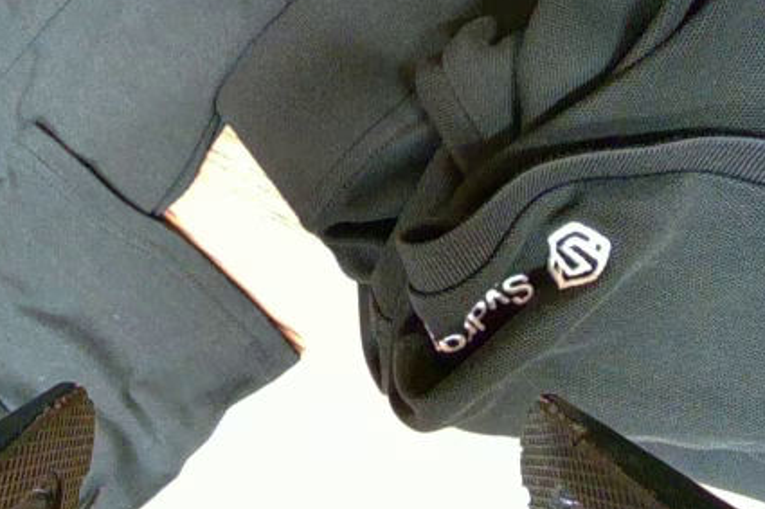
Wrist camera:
- finger alignment to the small white logo seen at 580,245 (inches; use signs: + is right and down): (+2.7, +0.0)
- lateral and vertical end effector move to the dark cloth seen at 567,62 (inches; positive means right and down): (+2.7, -1.6)
- viewer distance to the dark cloth seen at 567,62 (inches): 6.0
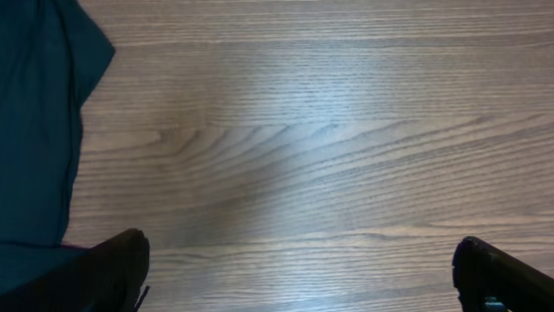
- finger alignment to the dark cloth seen at 49,51 (inches; positive means right and down): (-9.2, -0.4)
- viewer distance to the dark cloth seen at 49,51 (inches): 11.5
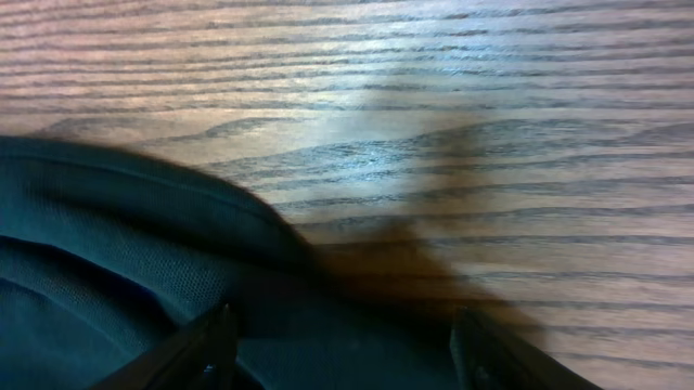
- finger alignment to the dark cloth seen at 138,242 (inches; positive means right and down): (-2.8, -0.2)
- viewer distance to the dark cloth seen at 138,242 (inches): 4.7
